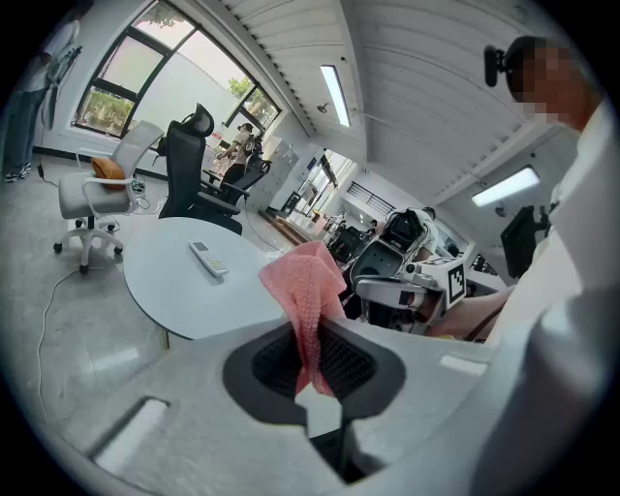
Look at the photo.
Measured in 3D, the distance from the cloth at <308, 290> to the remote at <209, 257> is 0.4 m.
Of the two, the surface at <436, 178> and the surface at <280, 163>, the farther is the surface at <280, 163>.
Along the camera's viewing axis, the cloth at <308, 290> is 0.1 m out.
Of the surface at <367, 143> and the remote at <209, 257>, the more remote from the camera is the surface at <367, 143>.
